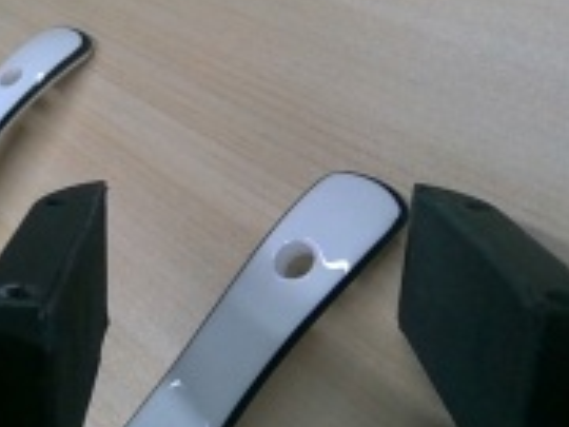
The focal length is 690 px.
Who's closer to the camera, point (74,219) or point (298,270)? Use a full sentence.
Of point (298,270) and point (74,219), the one nearer the lens is point (74,219).

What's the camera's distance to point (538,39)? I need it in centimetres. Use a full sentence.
Relative to the camera, point (538,39) sits at a depth of 12.1 cm.

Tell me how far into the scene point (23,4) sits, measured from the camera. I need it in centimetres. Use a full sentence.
The camera sees point (23,4) at a depth of 17.9 cm.

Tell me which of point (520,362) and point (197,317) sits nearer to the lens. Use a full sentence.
Measured from the camera, the closer of point (520,362) and point (197,317) is point (520,362).

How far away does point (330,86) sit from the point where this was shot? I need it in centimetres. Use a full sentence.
Point (330,86) appears at a camera distance of 13.3 cm.

